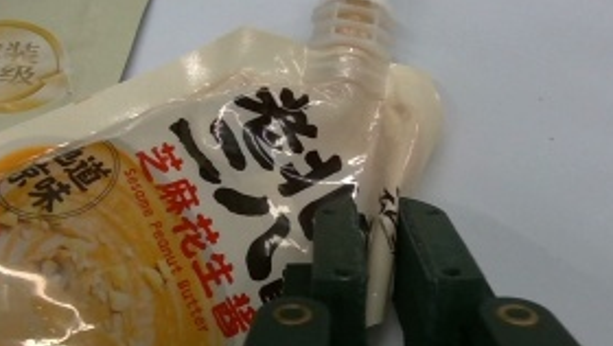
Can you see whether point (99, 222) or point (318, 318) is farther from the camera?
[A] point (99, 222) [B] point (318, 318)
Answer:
[A]
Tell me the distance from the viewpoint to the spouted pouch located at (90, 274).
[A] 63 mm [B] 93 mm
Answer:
[B]
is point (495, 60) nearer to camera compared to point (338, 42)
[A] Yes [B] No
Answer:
[B]
